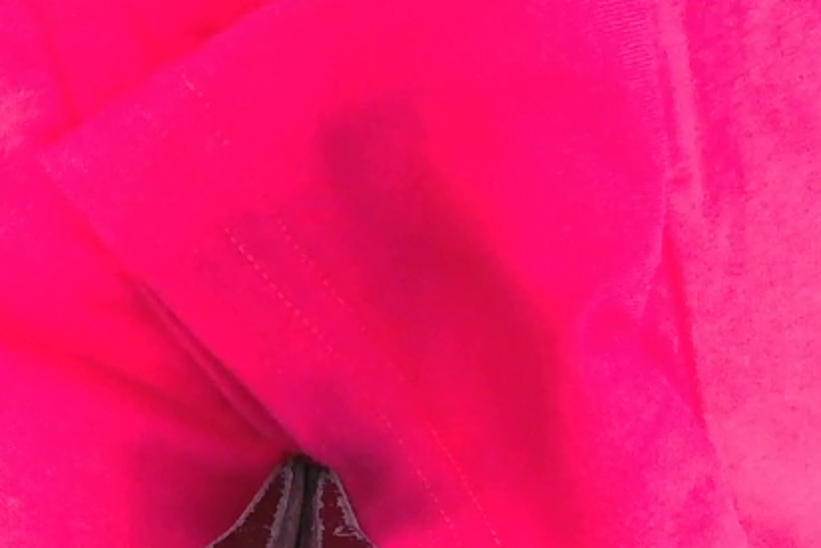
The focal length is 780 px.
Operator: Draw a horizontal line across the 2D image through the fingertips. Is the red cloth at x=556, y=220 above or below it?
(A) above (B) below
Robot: A
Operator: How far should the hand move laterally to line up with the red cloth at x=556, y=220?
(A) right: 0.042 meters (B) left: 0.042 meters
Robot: A
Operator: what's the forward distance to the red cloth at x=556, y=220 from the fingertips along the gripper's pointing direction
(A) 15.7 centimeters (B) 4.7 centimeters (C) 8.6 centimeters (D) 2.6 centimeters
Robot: D
